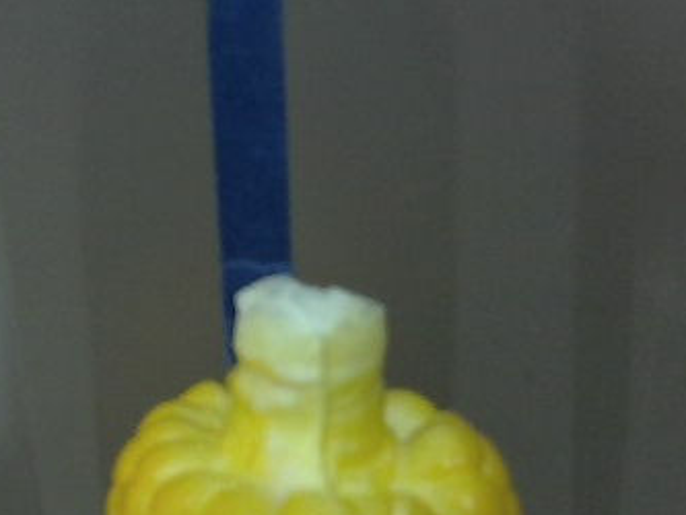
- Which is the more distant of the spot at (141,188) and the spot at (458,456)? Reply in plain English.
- The spot at (141,188) lies farther out.
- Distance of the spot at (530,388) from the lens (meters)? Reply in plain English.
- It's roughly 0.148 m from the lens.
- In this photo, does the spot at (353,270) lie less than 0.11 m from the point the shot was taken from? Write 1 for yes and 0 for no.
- 0
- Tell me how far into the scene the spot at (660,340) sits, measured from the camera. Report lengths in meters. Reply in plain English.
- It's roughly 0.150 m from the lens.
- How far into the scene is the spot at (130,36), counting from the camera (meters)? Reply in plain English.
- About 0.126 m from the camera.
